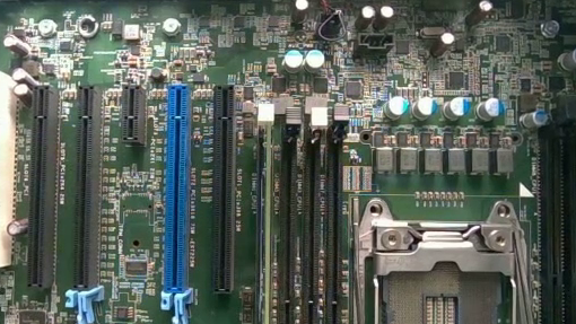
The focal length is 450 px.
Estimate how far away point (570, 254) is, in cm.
19.5
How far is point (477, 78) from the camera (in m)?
0.202
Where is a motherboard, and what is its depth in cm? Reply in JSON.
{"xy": [137, 213], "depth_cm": 20.6}
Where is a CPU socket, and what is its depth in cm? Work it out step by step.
Position in the image: (441, 316)
Opposite edges: (353, 314), (519, 318)
Apparent size = sqrt((519 - 353)**2 + (318 - 314)**2) = 166 px
Actual size ~ 7.3 cm
Depth = focal length * actual size / apparent size = 450 * 7.3 / 166 = 19.8 cm
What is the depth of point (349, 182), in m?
0.202
